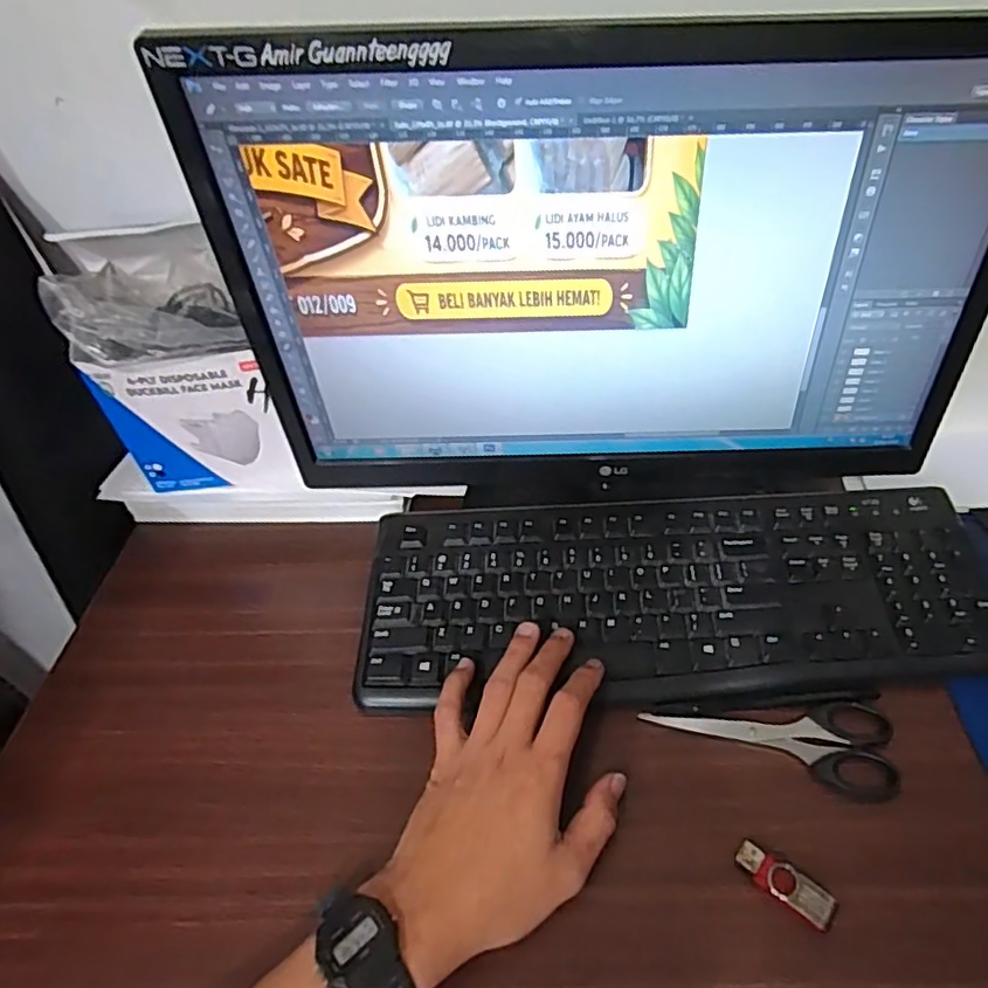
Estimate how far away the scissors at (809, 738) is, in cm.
41.5
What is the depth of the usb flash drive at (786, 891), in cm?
35.3
